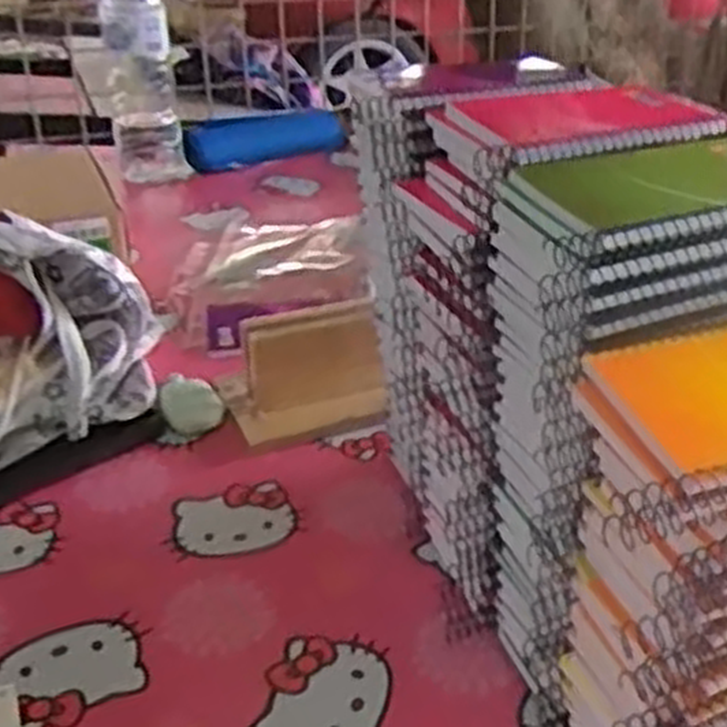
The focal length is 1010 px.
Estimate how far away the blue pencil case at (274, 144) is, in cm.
135.1
